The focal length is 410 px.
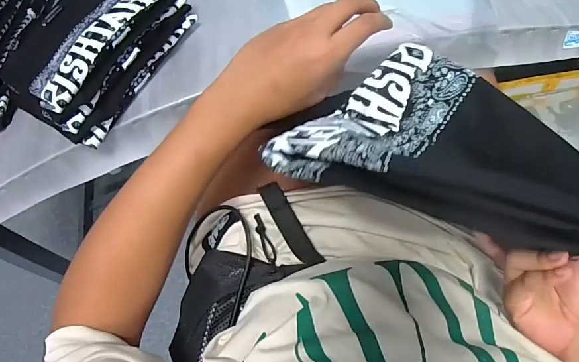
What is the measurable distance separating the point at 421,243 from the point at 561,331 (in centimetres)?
16.8

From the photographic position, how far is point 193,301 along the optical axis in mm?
423

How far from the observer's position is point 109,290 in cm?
31.3

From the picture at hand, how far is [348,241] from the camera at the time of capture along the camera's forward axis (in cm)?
40.4

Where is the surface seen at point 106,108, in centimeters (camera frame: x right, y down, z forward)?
(-23.1, -9.5, 46.9)

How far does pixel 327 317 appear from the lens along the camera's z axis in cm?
30.4

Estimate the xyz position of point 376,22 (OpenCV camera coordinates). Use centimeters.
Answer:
(6.9, -13.8, 32.9)

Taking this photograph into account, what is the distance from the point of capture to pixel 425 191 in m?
0.26

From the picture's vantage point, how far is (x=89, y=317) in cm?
31.0

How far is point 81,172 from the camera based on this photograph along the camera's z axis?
0.52 meters

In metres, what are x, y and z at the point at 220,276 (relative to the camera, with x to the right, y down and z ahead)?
(-0.074, 0.098, 0.418)

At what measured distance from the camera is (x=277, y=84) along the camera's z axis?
1.075 feet

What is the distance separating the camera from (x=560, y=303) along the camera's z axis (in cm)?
28.4
